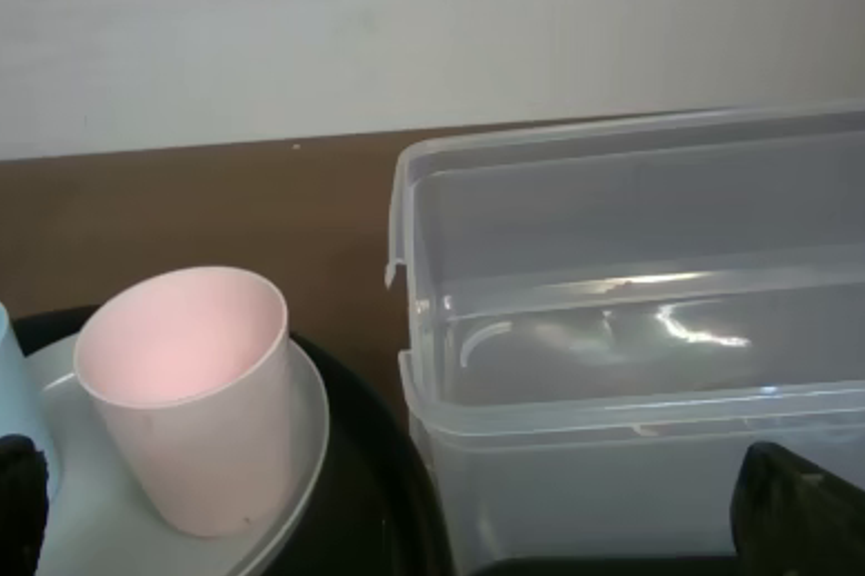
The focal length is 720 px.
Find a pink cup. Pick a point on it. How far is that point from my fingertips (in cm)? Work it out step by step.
Where the fingertips would meet: at (383, 476), depth ~ 9.5 cm
Pink cup: at (181, 348), depth ~ 29.8 cm
Ahead = object depth - fingertip depth = 29.8 - 9.5 = 20.3 cm
Right of the fingertips ~ -8.4 cm
Down from the fingertips ~ 2.1 cm
Straight-line distance = sqrt(ahead**2 + right**2 + down**2) = sqrt(20.3**2 + (-8.4)**2 + 2.1**2) = 22.1 cm
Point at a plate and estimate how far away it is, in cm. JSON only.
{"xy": [116, 554], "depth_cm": 28.5}
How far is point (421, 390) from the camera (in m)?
0.201
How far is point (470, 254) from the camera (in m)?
0.383
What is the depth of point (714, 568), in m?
0.218
